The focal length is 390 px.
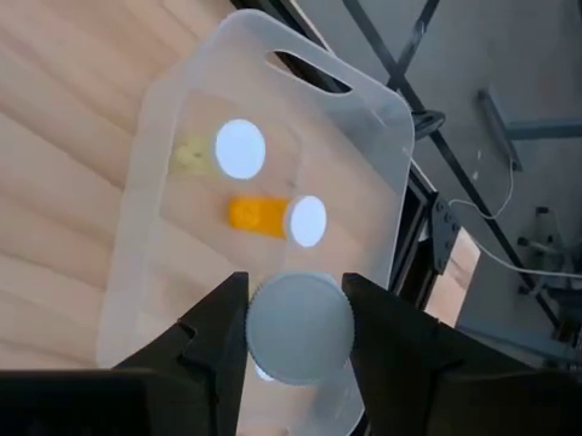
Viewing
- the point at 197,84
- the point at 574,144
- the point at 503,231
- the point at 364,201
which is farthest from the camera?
the point at 574,144

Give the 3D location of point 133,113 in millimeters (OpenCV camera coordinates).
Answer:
(-85, -57, 207)

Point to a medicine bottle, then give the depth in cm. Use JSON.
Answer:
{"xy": [300, 327], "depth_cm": 9.2}

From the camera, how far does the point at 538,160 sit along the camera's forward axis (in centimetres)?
275.6

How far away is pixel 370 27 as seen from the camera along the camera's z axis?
1.642 m

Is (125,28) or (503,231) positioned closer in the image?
(125,28)

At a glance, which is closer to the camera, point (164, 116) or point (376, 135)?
point (164, 116)

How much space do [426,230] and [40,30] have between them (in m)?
0.334

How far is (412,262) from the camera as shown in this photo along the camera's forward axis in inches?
14.78

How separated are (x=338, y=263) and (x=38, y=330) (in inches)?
8.55

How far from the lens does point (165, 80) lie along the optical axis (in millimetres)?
206

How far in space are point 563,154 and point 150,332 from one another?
139.79 inches

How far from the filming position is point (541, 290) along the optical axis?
8.773ft

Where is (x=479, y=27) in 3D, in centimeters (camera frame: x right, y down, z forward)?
(102.8, -104.6, 222.4)

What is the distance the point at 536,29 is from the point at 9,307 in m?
3.360

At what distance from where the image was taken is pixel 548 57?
2.892 metres

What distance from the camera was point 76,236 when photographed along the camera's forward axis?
19.2 centimetres

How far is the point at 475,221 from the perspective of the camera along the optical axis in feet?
7.580
